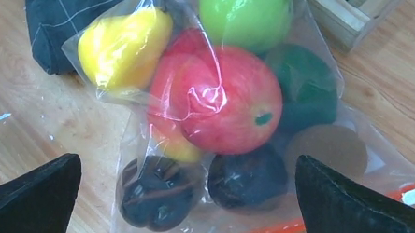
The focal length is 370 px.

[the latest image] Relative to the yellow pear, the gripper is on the right.
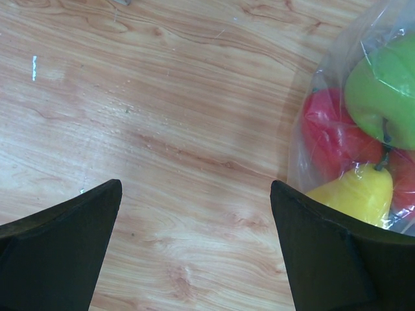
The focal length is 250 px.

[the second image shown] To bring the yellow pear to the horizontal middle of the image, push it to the left.
